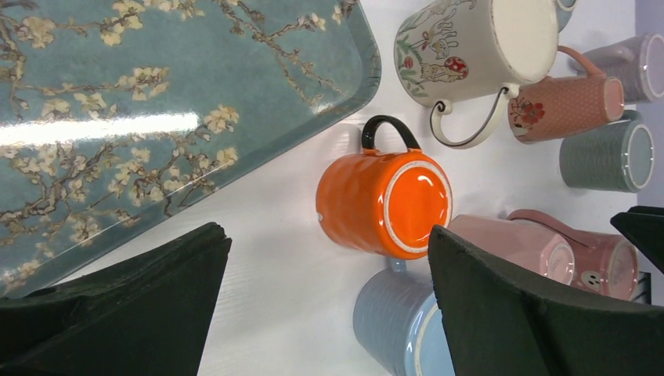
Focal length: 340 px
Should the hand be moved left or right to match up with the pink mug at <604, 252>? right
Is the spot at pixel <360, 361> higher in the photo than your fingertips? no
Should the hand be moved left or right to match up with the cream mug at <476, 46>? right
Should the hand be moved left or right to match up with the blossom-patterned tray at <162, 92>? left
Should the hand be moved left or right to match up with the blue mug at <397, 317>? right
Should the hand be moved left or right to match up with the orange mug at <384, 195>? right
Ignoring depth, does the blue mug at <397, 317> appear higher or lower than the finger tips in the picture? lower
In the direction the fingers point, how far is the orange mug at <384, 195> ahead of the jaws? 68 mm
